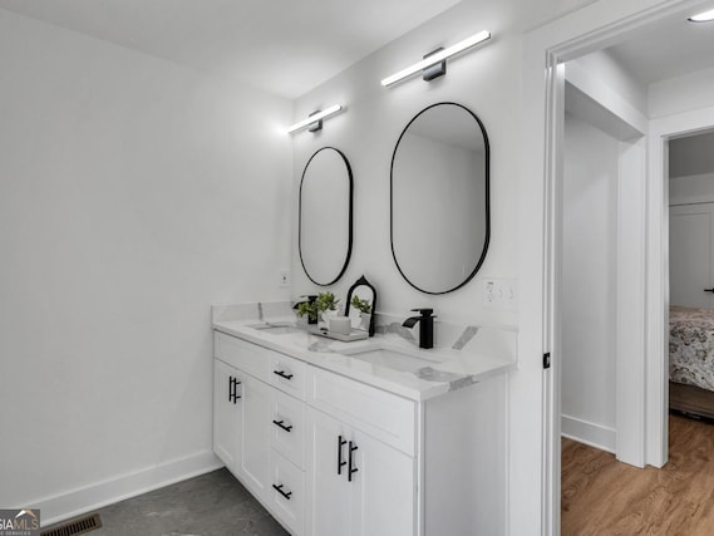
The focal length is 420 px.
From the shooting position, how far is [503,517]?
5.16ft

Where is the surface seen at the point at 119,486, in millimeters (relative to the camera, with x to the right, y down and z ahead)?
(-1230, 1134, 2195)

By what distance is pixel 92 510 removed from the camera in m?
2.10

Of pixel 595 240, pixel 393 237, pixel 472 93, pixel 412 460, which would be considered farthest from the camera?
pixel 595 240

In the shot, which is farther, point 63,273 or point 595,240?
point 595,240

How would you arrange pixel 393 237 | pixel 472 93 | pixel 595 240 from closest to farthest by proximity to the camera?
1. pixel 472 93
2. pixel 393 237
3. pixel 595 240

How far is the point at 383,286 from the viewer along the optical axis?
2180 mm

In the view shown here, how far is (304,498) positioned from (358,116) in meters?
1.91

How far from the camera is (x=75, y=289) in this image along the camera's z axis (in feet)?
6.89

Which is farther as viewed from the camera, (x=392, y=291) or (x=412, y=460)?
(x=392, y=291)

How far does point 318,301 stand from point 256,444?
30.2 inches

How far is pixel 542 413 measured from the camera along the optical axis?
4.88ft

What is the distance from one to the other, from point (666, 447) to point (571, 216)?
1576 mm

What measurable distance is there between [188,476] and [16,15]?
2.47 meters

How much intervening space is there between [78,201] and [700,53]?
10.7ft

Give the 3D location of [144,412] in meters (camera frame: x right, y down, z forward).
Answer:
(-1.15, 0.78, 2.30)

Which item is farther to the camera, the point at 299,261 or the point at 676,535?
the point at 299,261

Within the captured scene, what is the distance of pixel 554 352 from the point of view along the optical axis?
153 centimetres

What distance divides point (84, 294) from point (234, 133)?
4.06 feet

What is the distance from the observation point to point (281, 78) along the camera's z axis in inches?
101

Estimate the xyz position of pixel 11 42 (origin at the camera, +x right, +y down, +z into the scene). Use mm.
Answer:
(-1580, -1035, 1943)

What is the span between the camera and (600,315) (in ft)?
8.95

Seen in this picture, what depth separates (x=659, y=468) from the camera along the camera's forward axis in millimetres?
2521
